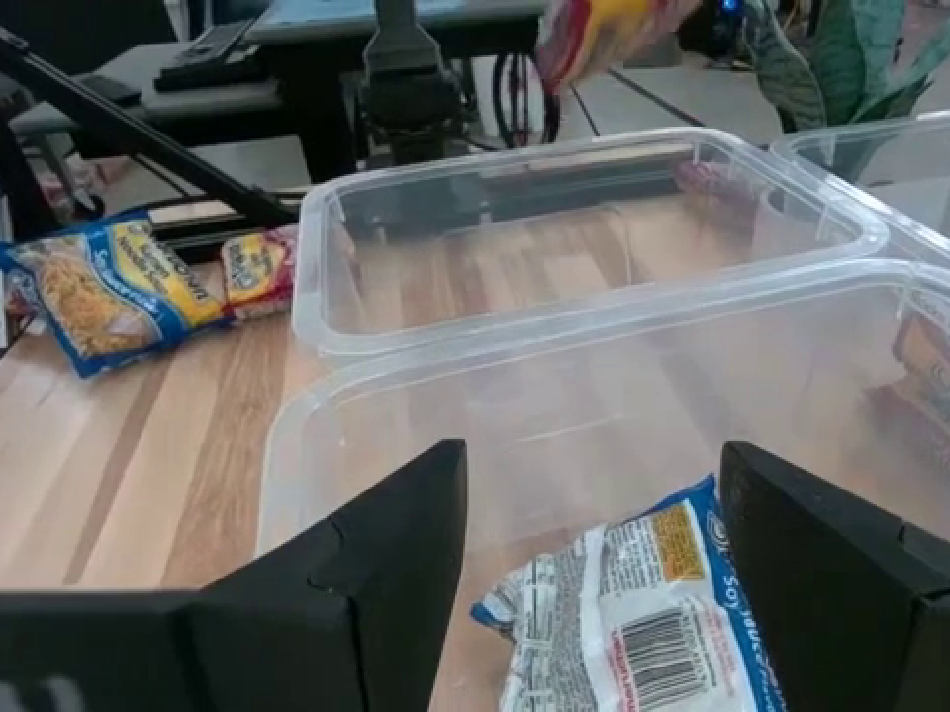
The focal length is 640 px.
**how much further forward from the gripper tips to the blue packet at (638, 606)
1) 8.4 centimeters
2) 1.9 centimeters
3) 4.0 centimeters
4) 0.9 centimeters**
1) 8.4 centimeters

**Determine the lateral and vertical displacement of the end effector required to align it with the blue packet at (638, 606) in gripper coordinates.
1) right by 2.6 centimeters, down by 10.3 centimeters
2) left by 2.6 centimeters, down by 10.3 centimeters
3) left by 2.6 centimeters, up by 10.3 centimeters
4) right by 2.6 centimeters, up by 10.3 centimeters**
1) right by 2.6 centimeters, down by 10.3 centimeters

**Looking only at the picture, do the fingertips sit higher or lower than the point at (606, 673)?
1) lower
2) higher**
2) higher

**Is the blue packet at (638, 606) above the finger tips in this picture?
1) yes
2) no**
2) no

